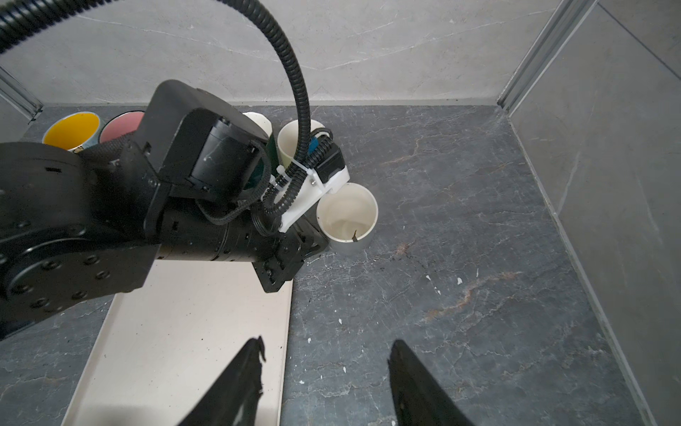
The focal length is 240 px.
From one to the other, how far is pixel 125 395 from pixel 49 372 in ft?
0.403

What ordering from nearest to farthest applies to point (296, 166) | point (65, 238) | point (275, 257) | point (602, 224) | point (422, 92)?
point (65, 238) → point (296, 166) → point (275, 257) → point (602, 224) → point (422, 92)

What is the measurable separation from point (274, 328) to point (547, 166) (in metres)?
0.599

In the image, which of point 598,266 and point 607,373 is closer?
point 607,373

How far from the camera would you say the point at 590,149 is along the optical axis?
412 mm

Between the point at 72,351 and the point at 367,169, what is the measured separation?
53.8cm

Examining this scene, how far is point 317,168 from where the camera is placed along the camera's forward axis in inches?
7.87

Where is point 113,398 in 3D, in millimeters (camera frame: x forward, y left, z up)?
(313, 277, -228)

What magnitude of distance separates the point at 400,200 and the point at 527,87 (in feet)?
1.303

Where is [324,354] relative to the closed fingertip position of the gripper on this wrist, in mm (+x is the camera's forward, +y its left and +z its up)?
(238, -1, -133)

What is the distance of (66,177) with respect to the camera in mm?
119

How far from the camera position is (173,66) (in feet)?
1.765

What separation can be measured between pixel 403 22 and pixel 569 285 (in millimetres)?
507

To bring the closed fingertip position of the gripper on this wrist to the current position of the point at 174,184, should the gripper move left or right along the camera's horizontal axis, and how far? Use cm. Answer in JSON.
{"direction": "left", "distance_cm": 8.2}

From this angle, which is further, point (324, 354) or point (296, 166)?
point (324, 354)

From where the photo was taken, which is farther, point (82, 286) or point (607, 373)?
point (607, 373)

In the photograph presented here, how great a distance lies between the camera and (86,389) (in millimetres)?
318

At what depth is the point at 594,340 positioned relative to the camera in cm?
33.1

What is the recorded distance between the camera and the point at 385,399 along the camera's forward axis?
30.7 centimetres

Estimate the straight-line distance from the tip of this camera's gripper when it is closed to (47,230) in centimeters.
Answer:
12.3

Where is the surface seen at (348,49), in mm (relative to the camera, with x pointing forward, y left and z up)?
(499, -48, 319)

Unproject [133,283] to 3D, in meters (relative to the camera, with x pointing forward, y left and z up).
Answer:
(0.145, 0.116, -0.040)

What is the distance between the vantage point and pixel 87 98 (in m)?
0.610

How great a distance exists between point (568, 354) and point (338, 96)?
59.8 centimetres

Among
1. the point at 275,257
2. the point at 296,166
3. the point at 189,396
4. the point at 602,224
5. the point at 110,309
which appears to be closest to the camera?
the point at 296,166

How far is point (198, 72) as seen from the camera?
54.7 cm

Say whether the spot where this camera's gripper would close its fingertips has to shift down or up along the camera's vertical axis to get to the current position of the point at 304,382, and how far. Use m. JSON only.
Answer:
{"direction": "down", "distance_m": 0.161}
